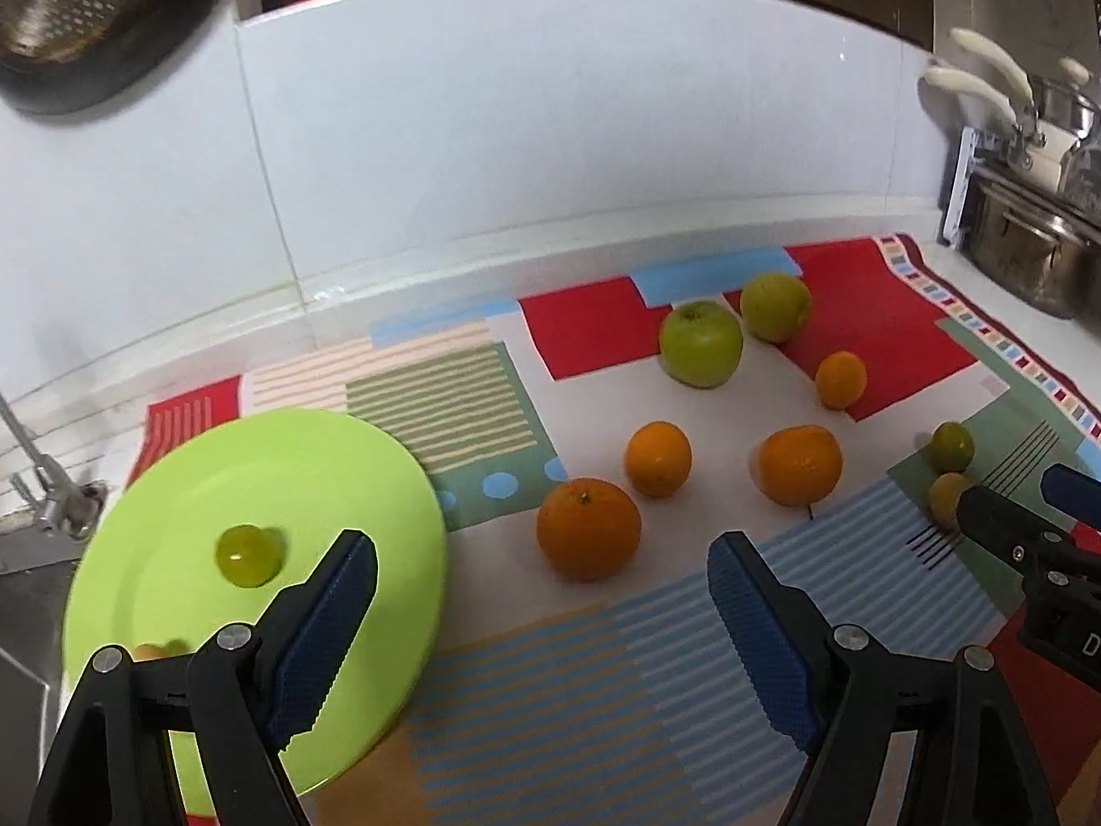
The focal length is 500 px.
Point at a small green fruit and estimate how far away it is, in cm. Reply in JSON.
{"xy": [247, 555], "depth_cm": 18.3}
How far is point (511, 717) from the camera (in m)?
0.152
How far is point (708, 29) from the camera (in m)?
0.276
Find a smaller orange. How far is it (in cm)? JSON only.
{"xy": [841, 379], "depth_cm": 24.6}
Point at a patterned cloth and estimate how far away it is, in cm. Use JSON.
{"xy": [548, 705], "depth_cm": 15.5}
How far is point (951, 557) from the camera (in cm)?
17.2
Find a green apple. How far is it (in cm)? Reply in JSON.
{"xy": [699, 343], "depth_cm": 25.9}
